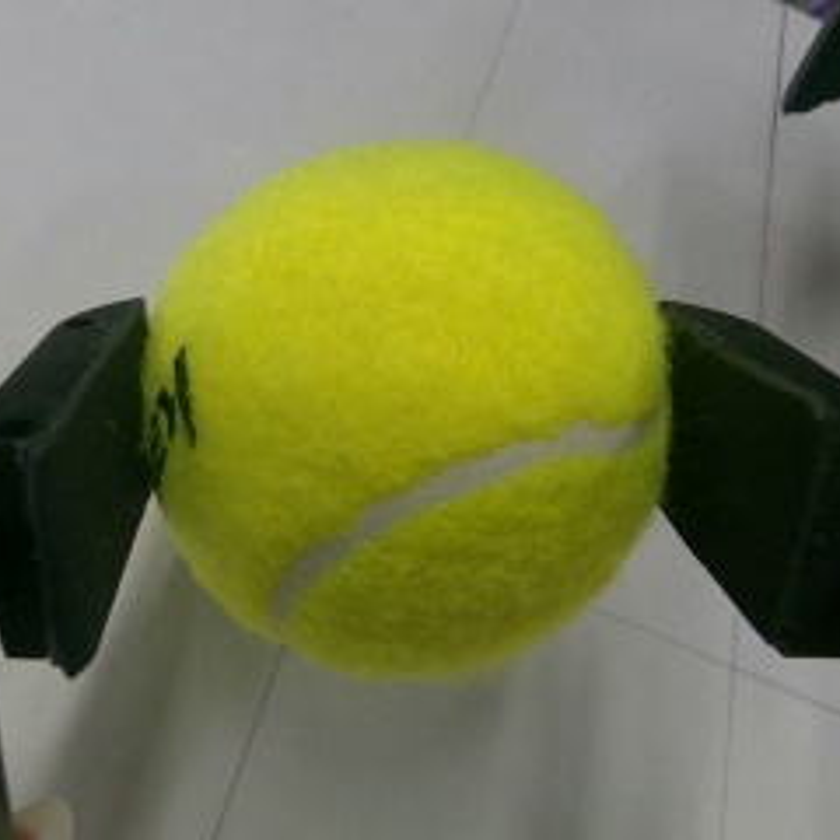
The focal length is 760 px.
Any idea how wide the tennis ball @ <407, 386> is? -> My estimate is 0.062 m.
